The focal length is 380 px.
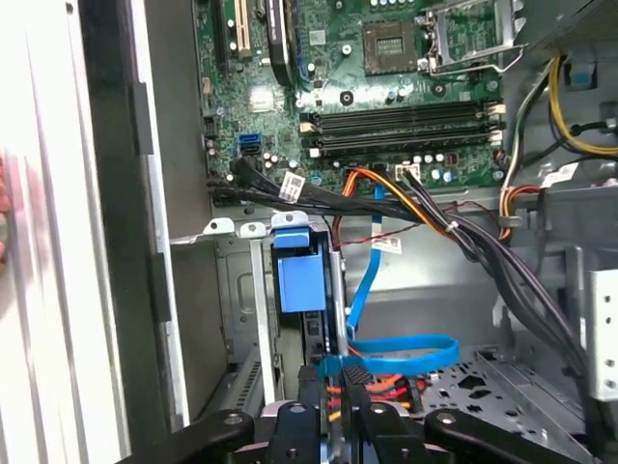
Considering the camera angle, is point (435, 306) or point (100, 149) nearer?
point (100, 149)

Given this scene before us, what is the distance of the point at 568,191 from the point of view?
229mm

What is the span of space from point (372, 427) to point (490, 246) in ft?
0.601

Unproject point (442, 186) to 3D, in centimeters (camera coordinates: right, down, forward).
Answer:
(11.3, -4.2, 31.8)

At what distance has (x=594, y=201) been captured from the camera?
0.701 ft

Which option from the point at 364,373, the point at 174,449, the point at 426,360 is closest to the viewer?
the point at 174,449

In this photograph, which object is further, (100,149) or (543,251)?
(543,251)

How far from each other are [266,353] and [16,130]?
33.2cm

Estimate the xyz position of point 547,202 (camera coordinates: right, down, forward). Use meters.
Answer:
(0.160, -0.022, 0.252)

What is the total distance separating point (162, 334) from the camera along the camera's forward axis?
0.575 ft

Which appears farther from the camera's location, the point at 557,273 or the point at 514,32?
the point at 557,273

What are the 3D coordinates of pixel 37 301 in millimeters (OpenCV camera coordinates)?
(-253, 61, 356)

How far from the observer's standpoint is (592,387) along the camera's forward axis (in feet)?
0.586

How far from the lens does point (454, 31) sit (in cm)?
30.7

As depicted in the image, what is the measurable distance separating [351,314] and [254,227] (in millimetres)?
115

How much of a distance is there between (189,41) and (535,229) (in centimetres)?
29.9

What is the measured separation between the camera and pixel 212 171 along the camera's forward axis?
0.315m

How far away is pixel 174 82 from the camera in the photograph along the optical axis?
0.255m

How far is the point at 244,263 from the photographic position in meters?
0.340

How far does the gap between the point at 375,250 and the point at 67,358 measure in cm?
30.6

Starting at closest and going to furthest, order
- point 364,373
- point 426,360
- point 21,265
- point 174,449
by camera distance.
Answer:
point 174,449, point 364,373, point 426,360, point 21,265

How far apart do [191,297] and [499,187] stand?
26.0cm

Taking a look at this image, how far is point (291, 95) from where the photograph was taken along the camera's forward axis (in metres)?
0.317
